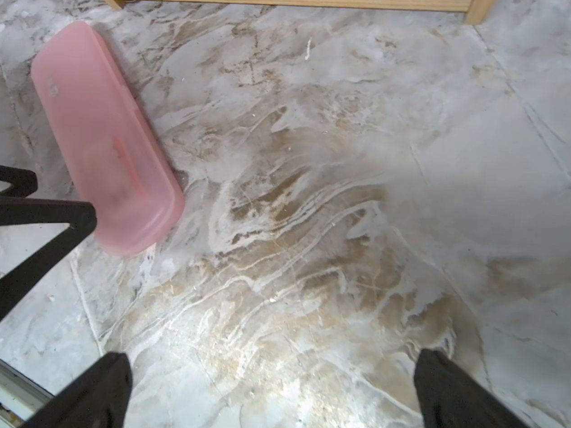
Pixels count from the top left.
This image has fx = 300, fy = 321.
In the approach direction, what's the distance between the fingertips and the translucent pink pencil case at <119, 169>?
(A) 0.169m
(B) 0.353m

(A)

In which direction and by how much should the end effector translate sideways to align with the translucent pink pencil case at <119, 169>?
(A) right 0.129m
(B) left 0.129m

(B)

